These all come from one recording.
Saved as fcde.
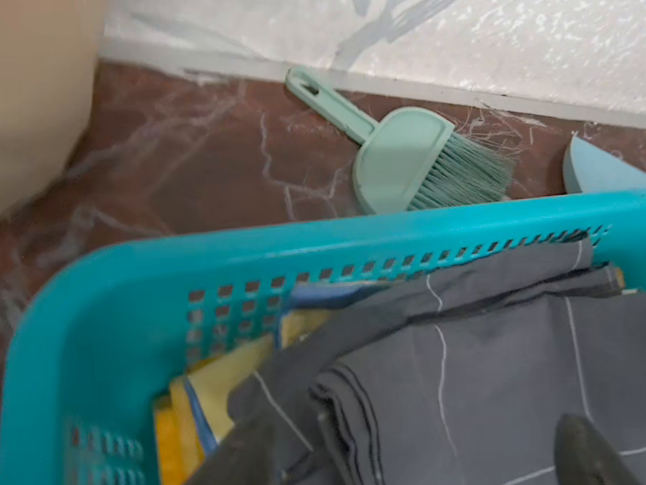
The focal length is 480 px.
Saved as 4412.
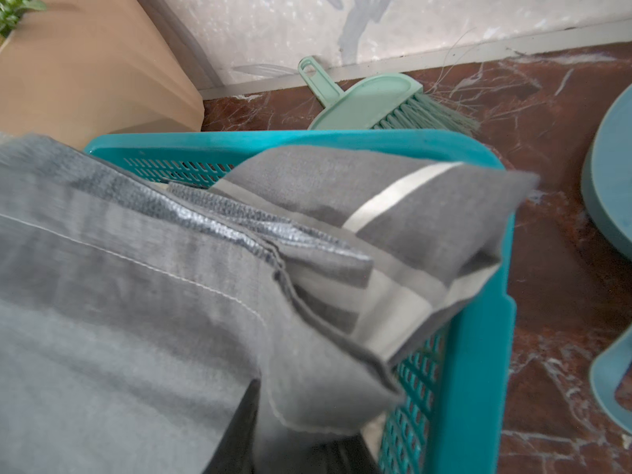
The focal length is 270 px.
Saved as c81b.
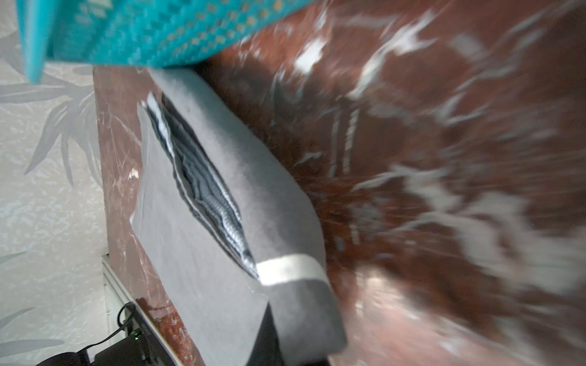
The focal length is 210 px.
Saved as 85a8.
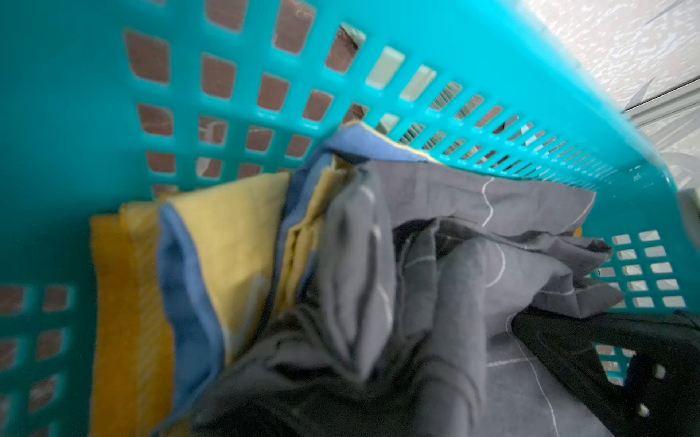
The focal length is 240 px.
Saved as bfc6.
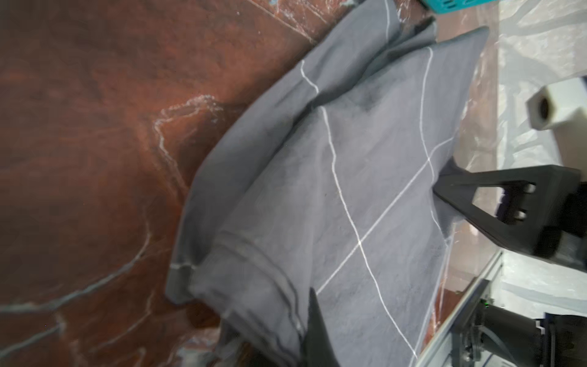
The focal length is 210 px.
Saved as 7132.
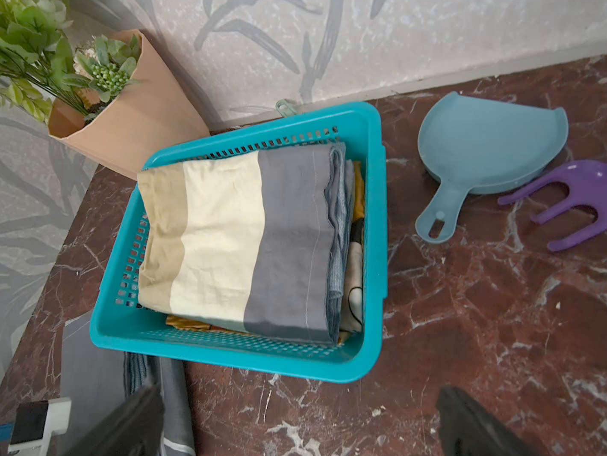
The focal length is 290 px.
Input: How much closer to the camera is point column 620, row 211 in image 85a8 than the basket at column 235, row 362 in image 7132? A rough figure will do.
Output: 74 millimetres.
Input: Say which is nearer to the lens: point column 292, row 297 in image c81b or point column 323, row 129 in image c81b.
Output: Point column 292, row 297 in image c81b.
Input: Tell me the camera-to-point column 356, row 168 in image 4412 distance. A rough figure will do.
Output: 129 millimetres.
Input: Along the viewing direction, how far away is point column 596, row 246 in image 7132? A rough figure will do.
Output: 279 millimetres.
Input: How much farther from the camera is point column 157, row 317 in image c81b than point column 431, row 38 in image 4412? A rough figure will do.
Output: 56 millimetres.
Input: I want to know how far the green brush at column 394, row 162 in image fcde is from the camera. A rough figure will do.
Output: 369 millimetres.
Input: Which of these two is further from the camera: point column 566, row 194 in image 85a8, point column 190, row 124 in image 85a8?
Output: Point column 566, row 194 in image 85a8.
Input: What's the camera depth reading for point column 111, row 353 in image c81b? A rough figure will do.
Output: 322 millimetres.
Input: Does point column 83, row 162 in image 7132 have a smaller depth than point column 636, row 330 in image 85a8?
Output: No.
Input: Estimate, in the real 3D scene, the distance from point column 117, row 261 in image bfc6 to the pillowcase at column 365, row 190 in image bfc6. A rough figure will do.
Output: 113 millimetres.
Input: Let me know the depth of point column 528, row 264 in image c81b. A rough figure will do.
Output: 79 millimetres.
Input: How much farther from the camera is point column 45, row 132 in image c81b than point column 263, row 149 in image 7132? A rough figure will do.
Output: 63 millimetres.
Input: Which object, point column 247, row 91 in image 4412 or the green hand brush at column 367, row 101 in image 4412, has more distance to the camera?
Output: Point column 247, row 91 in image 4412.
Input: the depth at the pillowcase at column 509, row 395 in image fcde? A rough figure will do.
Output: 244 millimetres.
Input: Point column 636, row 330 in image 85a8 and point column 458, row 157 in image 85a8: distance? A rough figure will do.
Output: 144 millimetres.
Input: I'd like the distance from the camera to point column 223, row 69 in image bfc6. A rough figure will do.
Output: 83 millimetres.
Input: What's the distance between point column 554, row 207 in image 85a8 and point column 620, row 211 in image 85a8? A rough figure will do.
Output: 101 millimetres.
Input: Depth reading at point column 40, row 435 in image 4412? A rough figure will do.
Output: 101 millimetres.
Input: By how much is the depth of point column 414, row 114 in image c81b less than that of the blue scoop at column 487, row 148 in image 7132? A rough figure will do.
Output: 254 millimetres.
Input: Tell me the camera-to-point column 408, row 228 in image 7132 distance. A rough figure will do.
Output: 355 millimetres.
